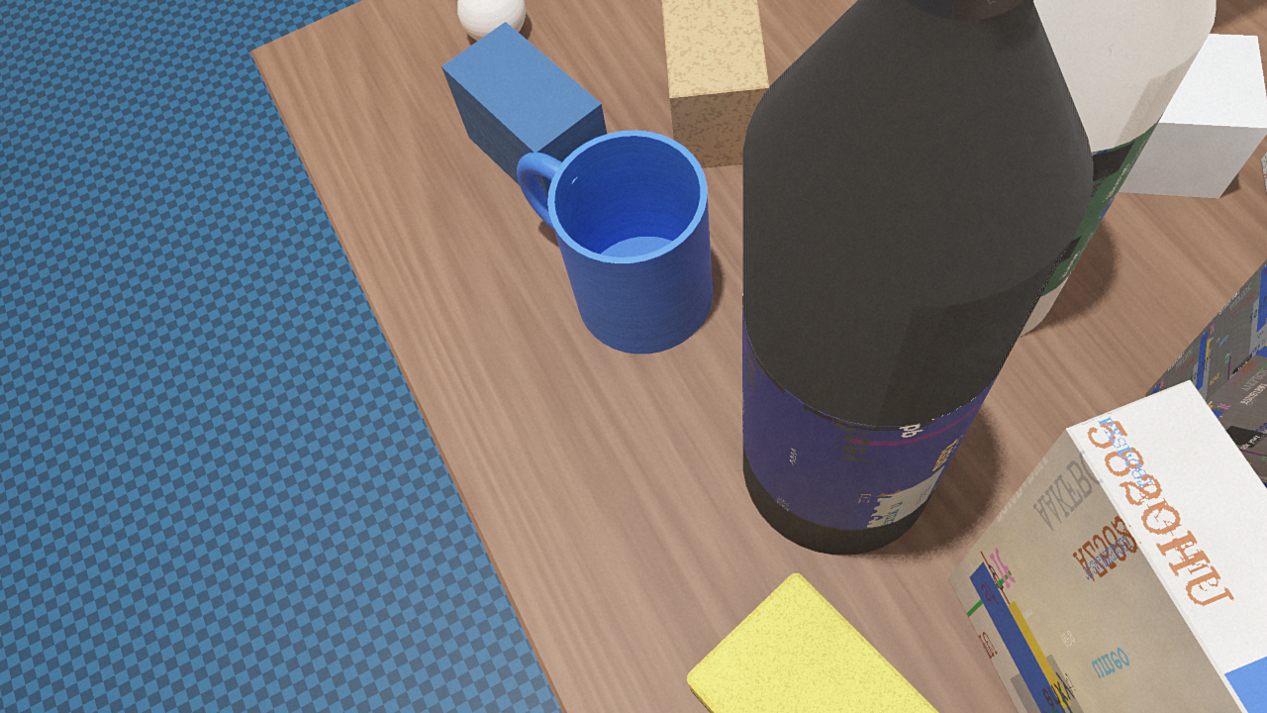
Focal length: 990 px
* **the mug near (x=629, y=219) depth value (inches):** 20.0
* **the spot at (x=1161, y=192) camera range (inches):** 20.0
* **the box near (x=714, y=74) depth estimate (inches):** 19.5
